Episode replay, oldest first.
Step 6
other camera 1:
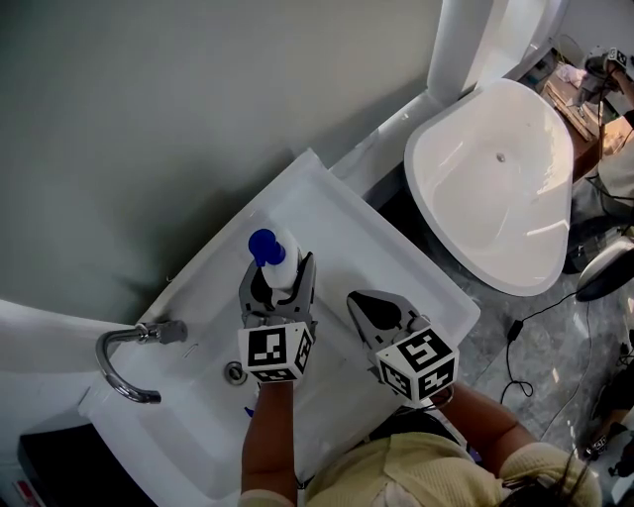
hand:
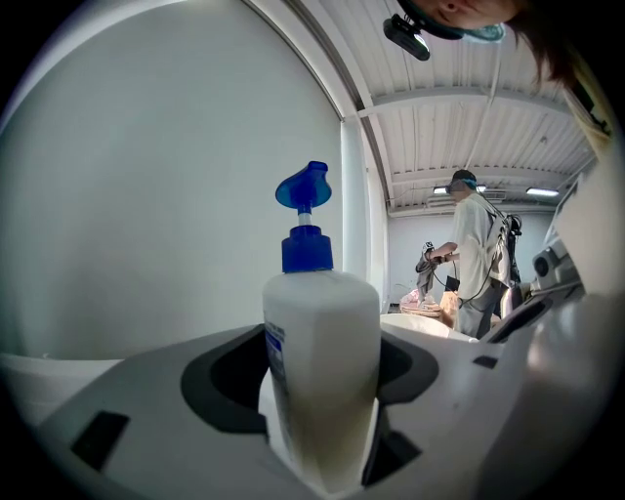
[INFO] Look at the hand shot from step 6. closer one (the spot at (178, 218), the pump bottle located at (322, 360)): The pump bottle located at (322, 360).
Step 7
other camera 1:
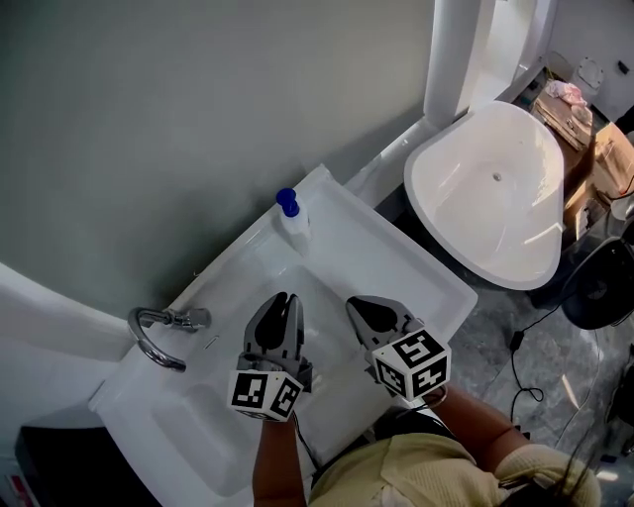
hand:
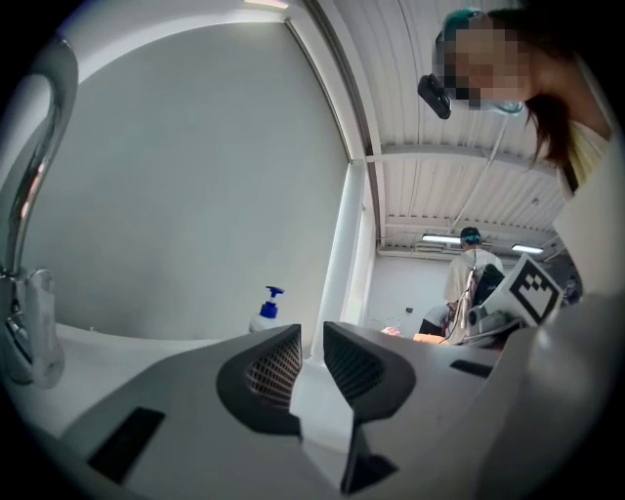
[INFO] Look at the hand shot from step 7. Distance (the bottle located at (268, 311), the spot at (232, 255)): 27.0 centimetres.
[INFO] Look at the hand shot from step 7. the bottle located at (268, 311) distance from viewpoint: 24.2 centimetres.
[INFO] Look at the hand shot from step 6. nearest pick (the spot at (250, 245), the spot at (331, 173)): The spot at (250, 245).
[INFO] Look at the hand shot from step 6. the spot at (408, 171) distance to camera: 247.1 centimetres.
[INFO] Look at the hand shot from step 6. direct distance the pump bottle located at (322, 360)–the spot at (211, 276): 32.8 centimetres.
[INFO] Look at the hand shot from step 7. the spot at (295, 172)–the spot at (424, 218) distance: 323.0 centimetres.
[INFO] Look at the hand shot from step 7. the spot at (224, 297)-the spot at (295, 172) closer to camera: The spot at (224, 297).
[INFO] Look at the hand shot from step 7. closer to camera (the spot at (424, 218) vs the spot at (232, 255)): The spot at (232, 255).
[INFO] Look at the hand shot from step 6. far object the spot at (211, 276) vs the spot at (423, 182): The spot at (423, 182).
